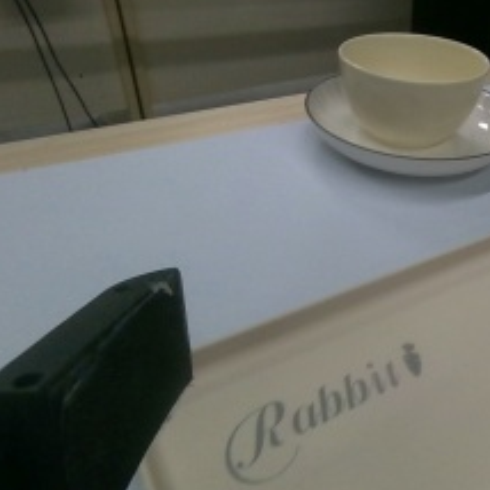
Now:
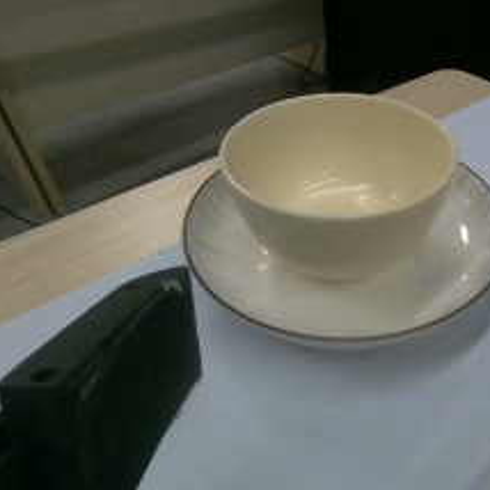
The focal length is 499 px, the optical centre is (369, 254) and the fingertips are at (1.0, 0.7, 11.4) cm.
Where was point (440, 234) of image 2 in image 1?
[470, 132]
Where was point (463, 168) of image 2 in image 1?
out of view
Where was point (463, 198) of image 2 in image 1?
[489, 110]
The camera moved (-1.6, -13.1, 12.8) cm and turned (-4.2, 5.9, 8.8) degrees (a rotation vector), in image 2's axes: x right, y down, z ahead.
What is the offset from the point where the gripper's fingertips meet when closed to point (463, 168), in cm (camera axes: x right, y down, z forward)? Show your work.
Same point in image 1: out of view, so can't triangulate
Depth ~ 31.6 cm
Right of the camera = (x - centre x) * depth / focal length = (463 - 369) * 31.6 / 499 = 6.0 cm
Down from the camera = (y - centre y) * depth / focal length = (168 - 254) * 31.6 / 499 = -5.4 cm
From the fingertips = (right, down, depth) - fingertips = (6.0, -5.4, 31.6) - (1.0, 0.7, 11.4) = (5.0, -6.1, 20.2) cm
If I closed now, would that point be between the fingertips? no
